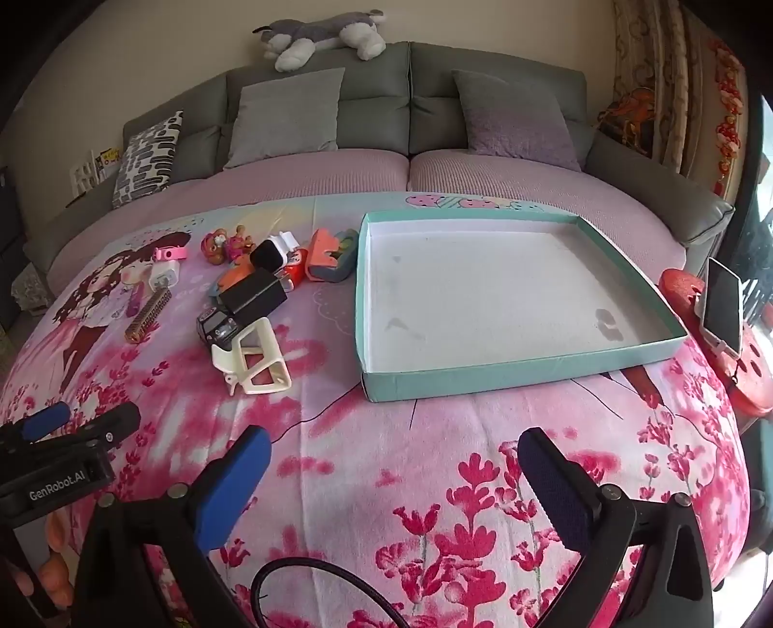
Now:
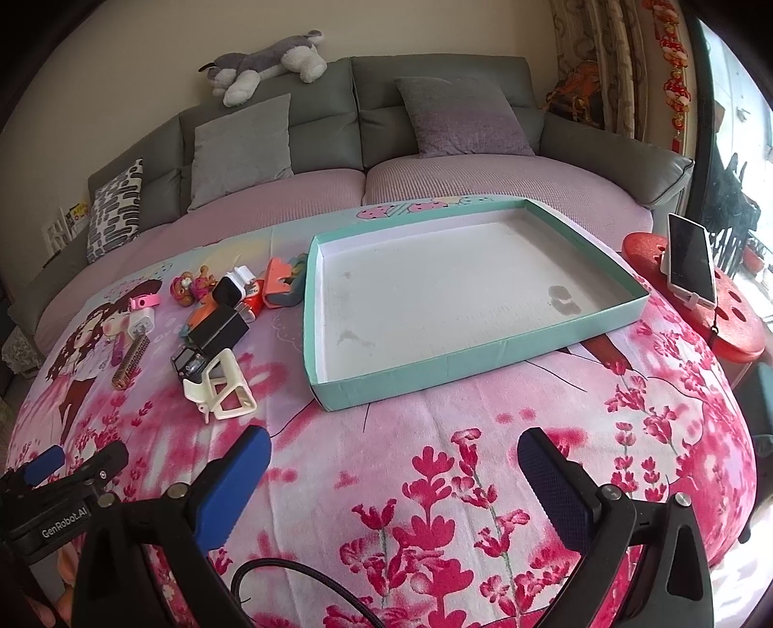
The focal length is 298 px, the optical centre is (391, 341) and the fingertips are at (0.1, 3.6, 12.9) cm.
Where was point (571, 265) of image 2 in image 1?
[617, 291]
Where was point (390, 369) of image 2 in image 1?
[449, 369]
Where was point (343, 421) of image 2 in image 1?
[388, 415]
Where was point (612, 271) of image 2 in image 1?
[655, 305]
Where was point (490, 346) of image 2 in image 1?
[546, 361]
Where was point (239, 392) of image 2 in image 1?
[274, 367]
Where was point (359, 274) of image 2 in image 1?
[409, 260]
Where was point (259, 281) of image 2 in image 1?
[301, 250]
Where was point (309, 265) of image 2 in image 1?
[361, 243]
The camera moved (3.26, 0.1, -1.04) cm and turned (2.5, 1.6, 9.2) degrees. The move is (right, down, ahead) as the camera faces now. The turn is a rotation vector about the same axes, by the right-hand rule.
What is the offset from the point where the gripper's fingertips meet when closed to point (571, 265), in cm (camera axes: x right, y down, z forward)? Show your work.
Same point in image 1: (617, 291)
Lens distortion: too large to triangulate
Depth by eye ~ 27.3 cm
Right of the camera ~ 19.5 cm
Down from the camera ~ -8.2 cm
Offset = (right, down, depth) - fingertips = (19.5, -8.2, 27.3) - (0.1, 3.6, 12.9) = (19.4, -11.8, 14.4) cm
Is that point where the fingertips would close? no
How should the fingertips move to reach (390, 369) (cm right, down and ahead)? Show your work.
Same point in image 1: (449, 369)
Lens distortion: small
Without the rotation = (449, 369) rotated by (-2.5, -1.6, -9.2) degrees = (445, 373)
Shift in x = 445 - 390 = 55 px
Pixels from centre = 445 - 391 = 54 px
Depth = (focal length * move right - pixels from centre * move ahead) / shift = (298 * 3.26 - 54 * (-1.04)) / 55 = (971.48 - (-56.16)) / 55 = 1027.64 / 55 = 18.7 cm
Right of the camera = (x - centre x) * depth / focal length = (390 - 391) * 18.7 / 298 = -0.1 cm
Down from the camera = (y - centre y) * depth / focal length = (369 - 341) * 18.7 / 298 = 1.8 cm
Offset = (right, down, depth) - fingertips = (-0.1, 1.8, 18.7) - (0.1, 3.6, 12.9) = (-0.2, -1.8, 5.8) cm
Is that point where the fingertips would close? no
